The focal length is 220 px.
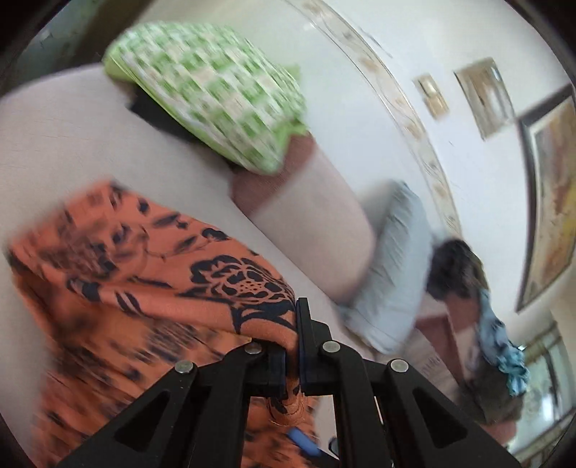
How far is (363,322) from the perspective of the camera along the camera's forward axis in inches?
22.54

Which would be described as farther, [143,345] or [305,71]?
[305,71]

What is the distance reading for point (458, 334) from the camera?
668 mm

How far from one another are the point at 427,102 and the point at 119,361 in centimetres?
93.8

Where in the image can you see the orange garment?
(144, 274)

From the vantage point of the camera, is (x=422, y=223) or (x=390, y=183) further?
(x=390, y=183)

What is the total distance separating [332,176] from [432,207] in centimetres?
53.0

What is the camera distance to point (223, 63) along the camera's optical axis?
0.227 meters

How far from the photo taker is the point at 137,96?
254 millimetres

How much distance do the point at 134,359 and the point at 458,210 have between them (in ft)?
3.526

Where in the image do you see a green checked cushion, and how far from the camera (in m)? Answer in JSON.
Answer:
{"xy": [212, 90], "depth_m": 0.249}

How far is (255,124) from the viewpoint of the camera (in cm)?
27.5

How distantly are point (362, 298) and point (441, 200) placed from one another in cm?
53.7

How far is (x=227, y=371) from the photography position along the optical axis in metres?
0.062

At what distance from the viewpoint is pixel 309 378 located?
0.207ft

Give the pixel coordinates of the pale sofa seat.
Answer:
(54, 137)

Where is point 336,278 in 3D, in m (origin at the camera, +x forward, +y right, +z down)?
(0.576, 0.133, 0.084)

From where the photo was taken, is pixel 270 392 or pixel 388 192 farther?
pixel 388 192

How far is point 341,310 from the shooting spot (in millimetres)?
621

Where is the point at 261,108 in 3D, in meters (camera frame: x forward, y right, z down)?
(0.263, -0.035, -0.194)
